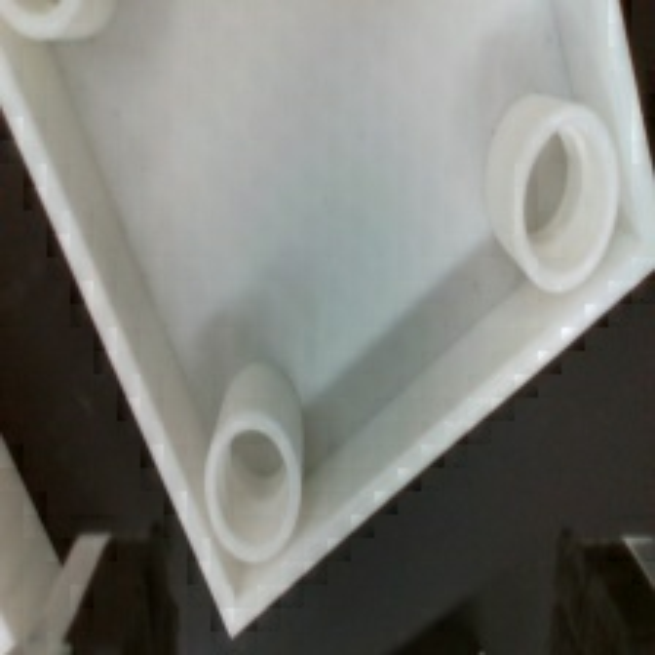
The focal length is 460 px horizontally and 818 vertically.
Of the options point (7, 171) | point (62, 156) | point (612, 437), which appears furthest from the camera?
point (612, 437)

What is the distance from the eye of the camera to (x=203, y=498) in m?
0.161

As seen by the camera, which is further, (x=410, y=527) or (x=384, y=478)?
(x=410, y=527)

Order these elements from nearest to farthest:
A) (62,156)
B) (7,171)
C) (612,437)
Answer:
(62,156) < (7,171) < (612,437)

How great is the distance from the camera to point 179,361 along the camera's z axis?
0.566 feet

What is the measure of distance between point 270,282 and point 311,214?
0.021m

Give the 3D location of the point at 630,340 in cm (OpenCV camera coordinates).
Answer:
(11.5, 0.4, 17.9)

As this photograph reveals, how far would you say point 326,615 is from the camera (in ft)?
0.656

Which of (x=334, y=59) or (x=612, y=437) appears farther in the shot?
(x=612, y=437)

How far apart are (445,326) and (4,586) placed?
17.3 cm

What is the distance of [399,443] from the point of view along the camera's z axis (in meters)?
0.159

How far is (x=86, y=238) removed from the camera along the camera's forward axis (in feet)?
0.465

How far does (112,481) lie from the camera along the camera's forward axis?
188 millimetres

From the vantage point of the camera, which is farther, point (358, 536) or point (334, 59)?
point (358, 536)

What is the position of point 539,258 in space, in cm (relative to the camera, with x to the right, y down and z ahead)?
(6.6, -1.1, 14.7)

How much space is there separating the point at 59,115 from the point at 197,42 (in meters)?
0.045

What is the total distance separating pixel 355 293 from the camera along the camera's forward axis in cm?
16.9

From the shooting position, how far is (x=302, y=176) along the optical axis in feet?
0.533

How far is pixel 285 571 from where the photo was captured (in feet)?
0.526

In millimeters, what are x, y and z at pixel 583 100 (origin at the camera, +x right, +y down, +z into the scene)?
(83, -41, 153)

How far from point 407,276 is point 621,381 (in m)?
0.090

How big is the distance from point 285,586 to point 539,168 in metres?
0.121

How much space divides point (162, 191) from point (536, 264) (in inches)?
4.93
